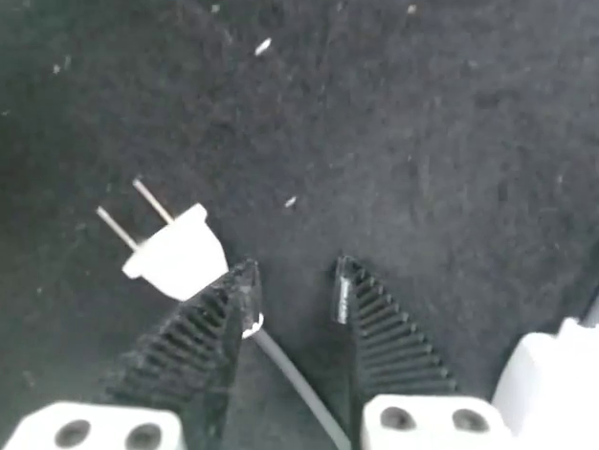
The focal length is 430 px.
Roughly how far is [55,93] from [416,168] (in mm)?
92

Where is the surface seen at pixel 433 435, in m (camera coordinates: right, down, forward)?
(0.022, 0.034, 0.072)

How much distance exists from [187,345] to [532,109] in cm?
10.0

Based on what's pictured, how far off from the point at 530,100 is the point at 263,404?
0.12 meters

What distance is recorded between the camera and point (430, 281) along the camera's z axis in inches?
4.94

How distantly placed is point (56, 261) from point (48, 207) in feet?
0.05

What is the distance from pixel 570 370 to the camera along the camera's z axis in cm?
12.0

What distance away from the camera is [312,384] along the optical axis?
13.6cm

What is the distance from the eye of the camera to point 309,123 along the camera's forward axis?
10.9 cm

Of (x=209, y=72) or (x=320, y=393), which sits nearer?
(x=209, y=72)

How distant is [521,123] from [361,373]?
74 mm

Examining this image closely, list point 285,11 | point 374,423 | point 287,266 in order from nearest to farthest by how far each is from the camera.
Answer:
point 374,423 < point 285,11 < point 287,266

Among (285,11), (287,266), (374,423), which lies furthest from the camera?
(287,266)

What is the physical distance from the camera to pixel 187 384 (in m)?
0.08

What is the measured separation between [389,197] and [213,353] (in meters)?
0.06

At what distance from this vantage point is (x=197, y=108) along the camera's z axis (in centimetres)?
10.6

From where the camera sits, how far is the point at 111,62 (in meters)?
0.10

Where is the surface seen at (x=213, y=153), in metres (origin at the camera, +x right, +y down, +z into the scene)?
(-0.022, -0.018, 0.110)

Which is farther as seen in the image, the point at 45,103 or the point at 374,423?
the point at 45,103

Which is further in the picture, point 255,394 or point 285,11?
point 255,394

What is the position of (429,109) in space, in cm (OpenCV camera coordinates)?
(3.2, -2.9, 10.8)

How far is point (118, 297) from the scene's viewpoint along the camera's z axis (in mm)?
124

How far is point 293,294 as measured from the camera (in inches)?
4.94
